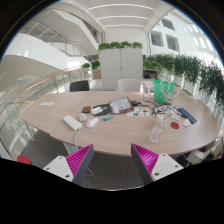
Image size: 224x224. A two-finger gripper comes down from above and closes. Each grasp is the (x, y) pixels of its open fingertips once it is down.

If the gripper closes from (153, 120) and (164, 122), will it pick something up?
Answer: Yes

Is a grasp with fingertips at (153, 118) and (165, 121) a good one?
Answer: Yes

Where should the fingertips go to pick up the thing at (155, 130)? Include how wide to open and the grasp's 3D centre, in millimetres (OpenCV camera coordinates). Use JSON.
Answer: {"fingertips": [[153, 122], [164, 124]], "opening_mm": 73, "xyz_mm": [271, 71, 453]}

